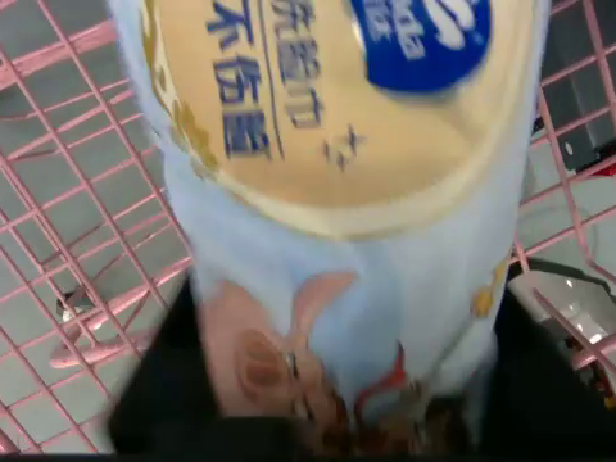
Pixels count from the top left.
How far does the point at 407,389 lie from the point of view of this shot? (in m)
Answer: 0.075 m, roughly.
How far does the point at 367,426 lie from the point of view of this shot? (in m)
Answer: 0.077 m, roughly.
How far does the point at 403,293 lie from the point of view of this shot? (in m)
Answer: 0.066 m, roughly.
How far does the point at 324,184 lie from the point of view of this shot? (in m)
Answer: 0.061 m, roughly.
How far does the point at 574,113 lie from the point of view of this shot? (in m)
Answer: 0.269 m, roughly.
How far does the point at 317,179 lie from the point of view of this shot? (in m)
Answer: 0.061 m, roughly.
